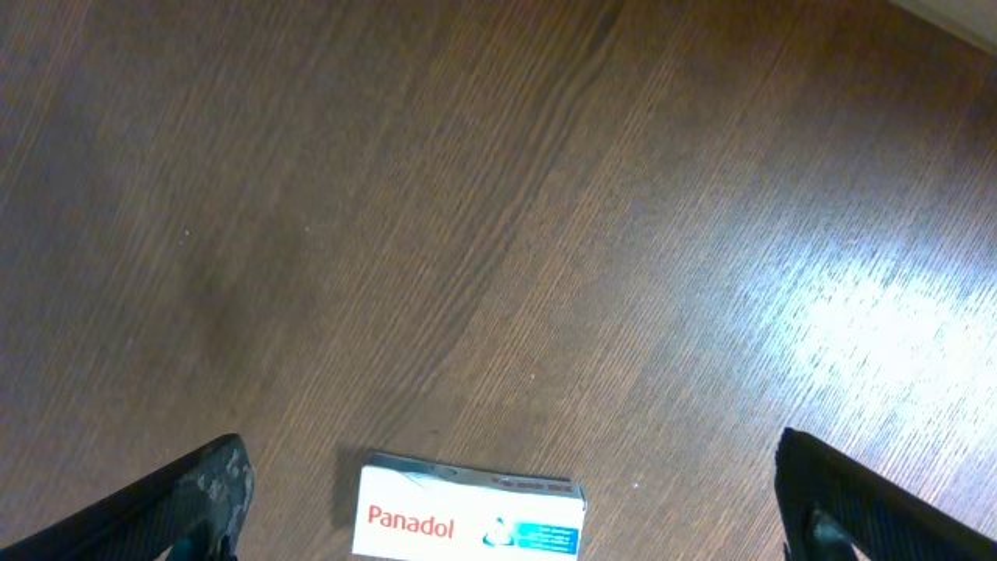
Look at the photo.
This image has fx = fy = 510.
**Question:** Along the line the hand is pointing, how far ahead of the fingertips does the Panadol box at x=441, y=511 lie? (in cm)
**Answer:** ~12 centimetres

**Question:** Determine the lateral and vertical displacement of the end effector required to align it with the Panadol box in the end effector's frame. (in cm)
**Answer:** 3 centimetres left and 15 centimetres down

